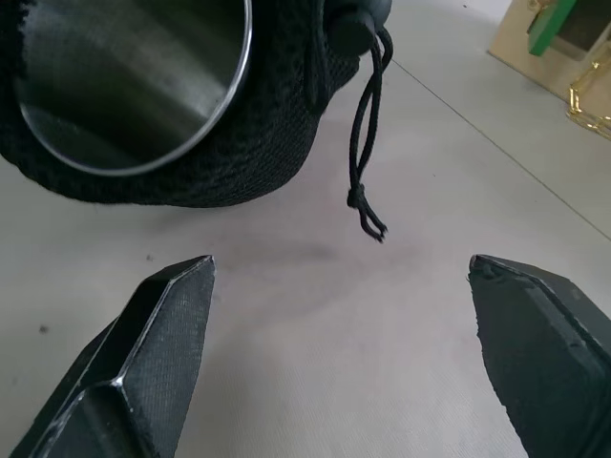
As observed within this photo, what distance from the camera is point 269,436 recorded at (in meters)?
0.117

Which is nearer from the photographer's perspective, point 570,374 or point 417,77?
point 570,374

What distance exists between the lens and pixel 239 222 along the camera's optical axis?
16.0 cm

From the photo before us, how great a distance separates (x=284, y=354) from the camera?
134mm

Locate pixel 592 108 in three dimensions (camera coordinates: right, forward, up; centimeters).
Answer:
(21.4, 27.6, 8.9)

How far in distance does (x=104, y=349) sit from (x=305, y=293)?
9.4cm

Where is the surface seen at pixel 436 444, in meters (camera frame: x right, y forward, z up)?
(0.044, 0.123, -0.071)

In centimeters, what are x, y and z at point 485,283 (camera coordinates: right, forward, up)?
(4.5, 9.2, -1.4)

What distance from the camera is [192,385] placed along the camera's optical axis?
0.285ft

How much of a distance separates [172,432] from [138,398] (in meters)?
0.019

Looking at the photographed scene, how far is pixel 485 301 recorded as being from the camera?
0.300ft

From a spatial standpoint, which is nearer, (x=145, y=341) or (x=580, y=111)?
(x=145, y=341)

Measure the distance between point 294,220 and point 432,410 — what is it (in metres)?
0.090

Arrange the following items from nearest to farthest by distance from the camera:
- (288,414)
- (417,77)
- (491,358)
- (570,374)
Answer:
(570,374)
(491,358)
(288,414)
(417,77)

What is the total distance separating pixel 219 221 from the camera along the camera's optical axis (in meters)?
0.158

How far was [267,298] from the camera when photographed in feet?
0.476

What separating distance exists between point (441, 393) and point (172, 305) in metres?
0.106

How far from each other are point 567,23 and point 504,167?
14.4 cm

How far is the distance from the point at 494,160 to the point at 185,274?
0.209 meters

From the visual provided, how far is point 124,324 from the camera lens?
6.6 cm

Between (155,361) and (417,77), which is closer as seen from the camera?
(155,361)

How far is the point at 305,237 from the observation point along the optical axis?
163mm

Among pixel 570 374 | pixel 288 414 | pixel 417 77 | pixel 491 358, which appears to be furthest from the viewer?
pixel 417 77
